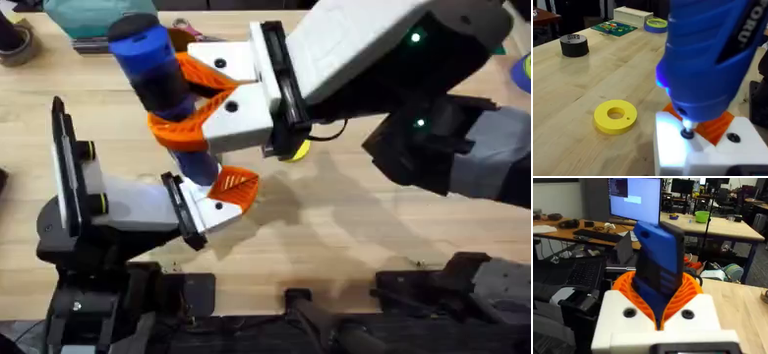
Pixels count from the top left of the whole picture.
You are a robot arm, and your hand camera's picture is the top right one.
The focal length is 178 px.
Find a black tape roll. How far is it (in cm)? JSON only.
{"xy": [574, 45], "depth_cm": 55.7}
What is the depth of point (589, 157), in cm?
30.1
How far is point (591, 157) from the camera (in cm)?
30.1
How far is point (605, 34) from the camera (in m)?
0.777
